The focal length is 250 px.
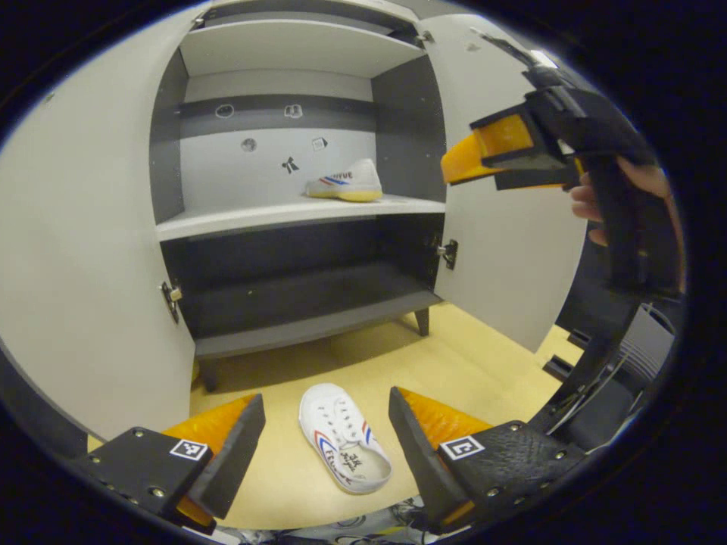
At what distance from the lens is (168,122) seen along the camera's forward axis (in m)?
0.23

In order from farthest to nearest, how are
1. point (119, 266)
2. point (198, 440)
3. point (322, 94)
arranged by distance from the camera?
1. point (322, 94)
2. point (119, 266)
3. point (198, 440)

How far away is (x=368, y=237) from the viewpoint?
64.8cm

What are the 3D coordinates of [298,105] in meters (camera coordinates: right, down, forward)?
(-0.123, -0.434, 0.412)

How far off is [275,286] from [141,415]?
16.89 inches

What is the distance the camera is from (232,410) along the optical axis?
9.8cm

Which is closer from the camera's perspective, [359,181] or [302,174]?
[359,181]

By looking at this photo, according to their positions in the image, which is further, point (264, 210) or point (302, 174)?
point (302, 174)

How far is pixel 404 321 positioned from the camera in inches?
23.99

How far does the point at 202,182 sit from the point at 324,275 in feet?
1.23

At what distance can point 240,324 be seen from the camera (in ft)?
1.22

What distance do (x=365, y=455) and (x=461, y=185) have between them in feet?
1.67

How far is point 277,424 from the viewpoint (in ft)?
1.00

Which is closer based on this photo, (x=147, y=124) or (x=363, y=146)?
(x=147, y=124)

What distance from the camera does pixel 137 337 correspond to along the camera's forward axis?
5.33 inches

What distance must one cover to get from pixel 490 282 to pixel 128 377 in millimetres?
497

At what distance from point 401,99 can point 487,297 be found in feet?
1.67

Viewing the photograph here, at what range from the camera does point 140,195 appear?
0.536ft

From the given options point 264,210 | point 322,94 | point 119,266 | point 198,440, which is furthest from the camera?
point 322,94

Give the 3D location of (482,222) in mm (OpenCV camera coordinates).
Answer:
(208, -96, 374)

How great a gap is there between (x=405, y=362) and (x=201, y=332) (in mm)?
401

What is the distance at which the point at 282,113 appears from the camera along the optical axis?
1.332 ft

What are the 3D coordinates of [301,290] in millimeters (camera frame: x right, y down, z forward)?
(-130, 43, 500)
